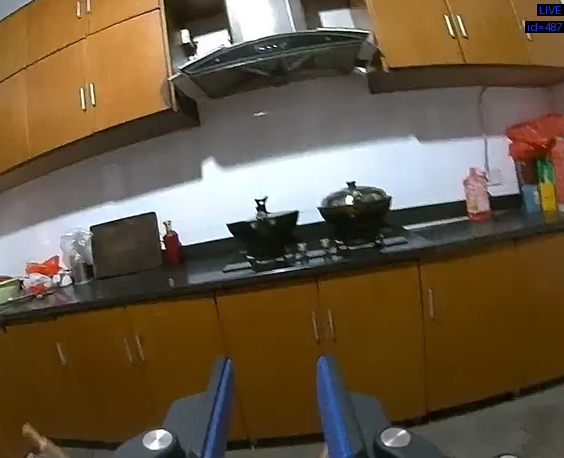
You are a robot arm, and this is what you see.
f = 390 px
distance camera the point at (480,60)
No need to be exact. The point at (480,60) sits about 5 ft away.
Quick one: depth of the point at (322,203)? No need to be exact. That's 5 ft.
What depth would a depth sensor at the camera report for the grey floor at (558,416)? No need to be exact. Somewhere near 4 ft.
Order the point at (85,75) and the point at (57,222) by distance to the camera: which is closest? the point at (85,75)
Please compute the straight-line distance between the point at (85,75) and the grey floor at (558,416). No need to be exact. About 8 ft apart.
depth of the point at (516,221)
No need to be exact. Close to 5 ft.
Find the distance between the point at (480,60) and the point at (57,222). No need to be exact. Somewhere around 8 ft.
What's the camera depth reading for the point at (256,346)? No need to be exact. I'd estimate 5 ft.
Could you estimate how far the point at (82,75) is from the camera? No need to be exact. The point at (82,75) sits about 5 ft away.
